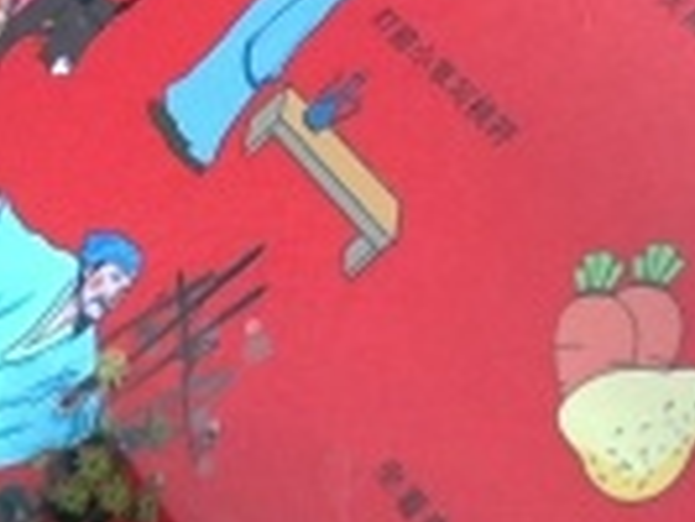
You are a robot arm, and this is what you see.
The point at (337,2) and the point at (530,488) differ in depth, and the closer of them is the point at (530,488).
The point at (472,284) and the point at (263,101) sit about 2.6 cm from each other.
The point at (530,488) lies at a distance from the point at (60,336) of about 4.3 cm.
